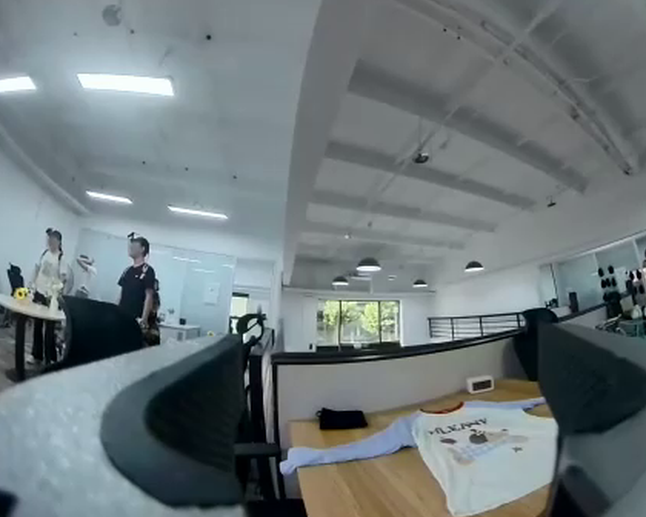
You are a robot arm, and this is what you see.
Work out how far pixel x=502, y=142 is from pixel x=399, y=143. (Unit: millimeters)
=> 1654 mm.
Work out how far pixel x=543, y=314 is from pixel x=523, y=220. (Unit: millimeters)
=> 5439 mm.
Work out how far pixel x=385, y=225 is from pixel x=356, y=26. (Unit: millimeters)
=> 5687 mm.
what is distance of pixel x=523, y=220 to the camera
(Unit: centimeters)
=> 467.3 cm.
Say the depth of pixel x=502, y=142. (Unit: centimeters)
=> 250.2 cm.
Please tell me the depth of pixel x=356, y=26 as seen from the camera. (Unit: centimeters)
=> 61.2 cm.
